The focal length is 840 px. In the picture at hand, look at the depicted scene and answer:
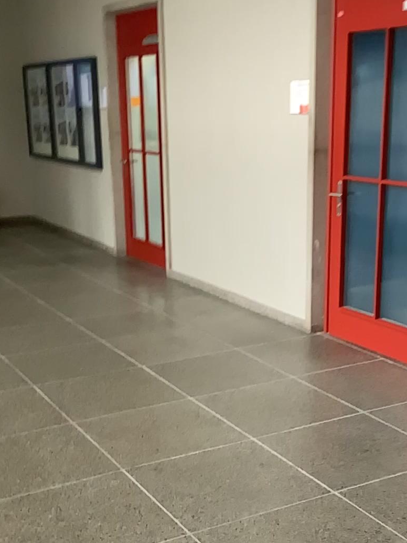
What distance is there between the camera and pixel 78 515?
3319 mm

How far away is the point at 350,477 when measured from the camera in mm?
3608

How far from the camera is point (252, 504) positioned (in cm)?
338

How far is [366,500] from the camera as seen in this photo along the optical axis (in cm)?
339

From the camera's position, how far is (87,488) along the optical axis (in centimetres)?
356

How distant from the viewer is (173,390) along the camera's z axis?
4.70 m

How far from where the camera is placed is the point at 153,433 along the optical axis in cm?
412
